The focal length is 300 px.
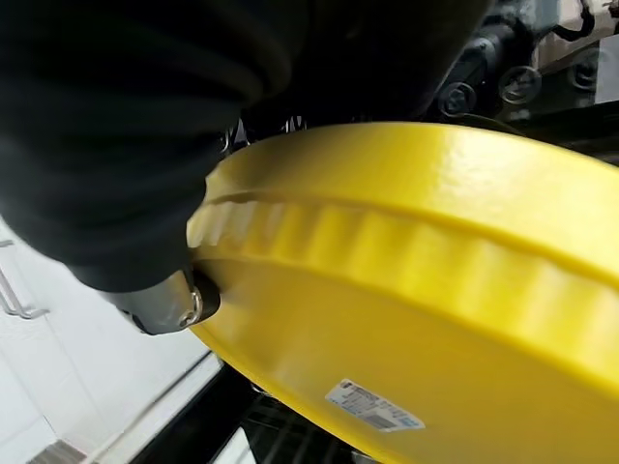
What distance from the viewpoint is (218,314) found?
5.46 inches

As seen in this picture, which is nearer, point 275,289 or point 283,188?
point 283,188

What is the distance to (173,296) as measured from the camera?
0.267 ft

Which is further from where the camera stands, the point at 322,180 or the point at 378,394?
the point at 378,394

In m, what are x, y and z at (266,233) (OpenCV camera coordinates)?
(-0.007, -0.003, 0.072)

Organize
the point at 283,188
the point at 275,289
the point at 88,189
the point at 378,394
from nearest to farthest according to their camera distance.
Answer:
the point at 88,189, the point at 283,188, the point at 275,289, the point at 378,394

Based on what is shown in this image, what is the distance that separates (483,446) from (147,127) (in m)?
0.18

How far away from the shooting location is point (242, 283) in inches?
4.21

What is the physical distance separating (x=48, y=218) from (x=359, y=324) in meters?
0.09

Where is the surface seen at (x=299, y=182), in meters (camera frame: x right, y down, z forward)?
(0.001, -0.015, 0.068)

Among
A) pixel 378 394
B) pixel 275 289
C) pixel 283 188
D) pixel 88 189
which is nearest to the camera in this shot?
pixel 88 189

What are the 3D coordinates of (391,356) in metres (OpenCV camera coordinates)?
(0.034, 0.039, 0.109)

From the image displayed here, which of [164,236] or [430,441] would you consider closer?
[164,236]

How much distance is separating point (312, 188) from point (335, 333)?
0.220 feet

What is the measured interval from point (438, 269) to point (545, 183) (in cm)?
2.3

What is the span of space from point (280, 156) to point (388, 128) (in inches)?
1.04

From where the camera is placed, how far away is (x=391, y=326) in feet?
0.30

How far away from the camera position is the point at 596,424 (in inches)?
3.49

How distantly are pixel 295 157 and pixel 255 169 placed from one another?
0.042 ft

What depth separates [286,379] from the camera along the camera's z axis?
16.3 cm

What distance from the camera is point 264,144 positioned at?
80mm

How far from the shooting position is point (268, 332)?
0.14 m

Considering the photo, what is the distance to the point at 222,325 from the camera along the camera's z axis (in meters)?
0.14
